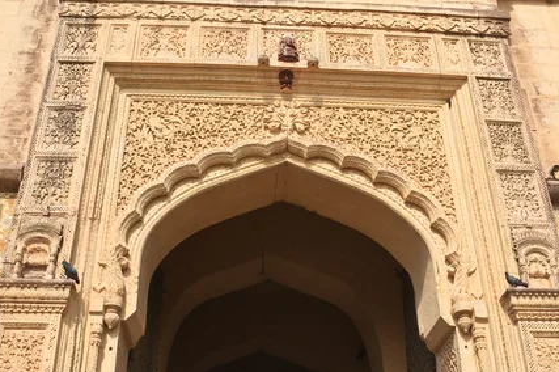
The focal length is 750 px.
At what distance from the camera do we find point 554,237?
16.8 ft

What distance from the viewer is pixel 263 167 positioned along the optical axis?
18.0 ft

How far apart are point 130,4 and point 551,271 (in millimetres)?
3771

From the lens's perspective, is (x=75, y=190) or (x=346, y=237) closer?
(x=75, y=190)

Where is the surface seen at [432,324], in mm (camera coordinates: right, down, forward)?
(1038, 936, 5066)

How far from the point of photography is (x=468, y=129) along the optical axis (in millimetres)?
5666

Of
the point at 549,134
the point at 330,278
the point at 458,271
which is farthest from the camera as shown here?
the point at 330,278

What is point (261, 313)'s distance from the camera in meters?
8.72

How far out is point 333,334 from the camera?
8625 mm

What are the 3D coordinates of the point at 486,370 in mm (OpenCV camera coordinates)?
(1285, 1143, 4639)

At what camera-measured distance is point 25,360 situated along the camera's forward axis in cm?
434

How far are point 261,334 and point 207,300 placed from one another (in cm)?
98

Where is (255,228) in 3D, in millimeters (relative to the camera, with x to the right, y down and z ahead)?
(-232, 419, 7374)

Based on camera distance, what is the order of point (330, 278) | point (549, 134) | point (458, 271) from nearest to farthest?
1. point (458, 271)
2. point (549, 134)
3. point (330, 278)

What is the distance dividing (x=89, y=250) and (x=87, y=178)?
542mm

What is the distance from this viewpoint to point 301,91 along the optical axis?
5826 mm

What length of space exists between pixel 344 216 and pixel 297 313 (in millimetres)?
3170

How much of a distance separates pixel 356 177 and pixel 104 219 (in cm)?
182

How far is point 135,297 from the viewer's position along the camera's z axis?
474cm

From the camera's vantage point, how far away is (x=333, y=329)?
8.63 m

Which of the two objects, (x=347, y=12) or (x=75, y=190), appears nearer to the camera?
(x=75, y=190)

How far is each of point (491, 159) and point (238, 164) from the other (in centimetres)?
183

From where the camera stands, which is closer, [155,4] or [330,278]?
[155,4]
